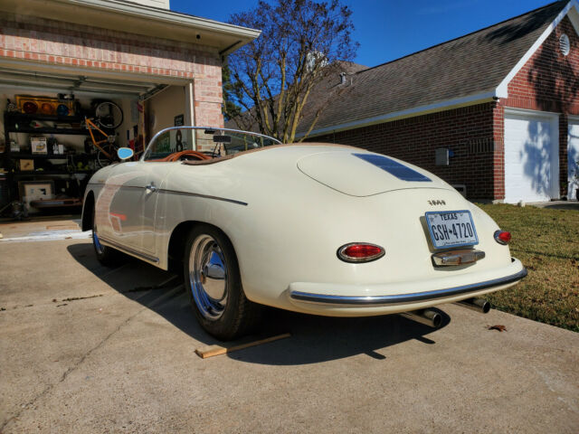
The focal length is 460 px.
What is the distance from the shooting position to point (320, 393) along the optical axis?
6.96ft

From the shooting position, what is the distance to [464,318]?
3.17m

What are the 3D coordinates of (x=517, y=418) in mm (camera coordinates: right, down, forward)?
(947, 835, 1902)

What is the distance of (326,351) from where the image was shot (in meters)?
2.62

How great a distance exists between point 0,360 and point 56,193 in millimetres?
11301

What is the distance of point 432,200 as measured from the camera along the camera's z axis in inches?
99.0

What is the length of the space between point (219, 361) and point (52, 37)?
666cm

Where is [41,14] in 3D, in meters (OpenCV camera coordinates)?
(-3.73, -3.05, 6.88)

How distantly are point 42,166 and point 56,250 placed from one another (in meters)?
7.72

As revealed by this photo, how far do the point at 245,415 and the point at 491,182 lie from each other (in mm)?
9595

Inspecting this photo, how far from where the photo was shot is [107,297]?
3756 millimetres

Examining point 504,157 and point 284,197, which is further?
point 504,157

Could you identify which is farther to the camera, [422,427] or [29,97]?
[29,97]

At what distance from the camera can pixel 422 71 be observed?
13.6m

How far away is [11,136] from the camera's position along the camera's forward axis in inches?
481

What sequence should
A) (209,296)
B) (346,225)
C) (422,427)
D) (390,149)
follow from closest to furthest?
(422,427) → (346,225) → (209,296) → (390,149)

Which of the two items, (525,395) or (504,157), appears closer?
(525,395)

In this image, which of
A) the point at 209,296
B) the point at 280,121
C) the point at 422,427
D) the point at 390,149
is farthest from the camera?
the point at 280,121

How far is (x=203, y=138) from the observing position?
4324mm

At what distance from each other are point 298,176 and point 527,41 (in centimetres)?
1091

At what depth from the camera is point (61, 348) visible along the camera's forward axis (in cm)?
266

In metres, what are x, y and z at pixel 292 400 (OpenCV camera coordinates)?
(0.01, 0.83, 2.06)

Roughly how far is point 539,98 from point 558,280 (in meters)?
8.89
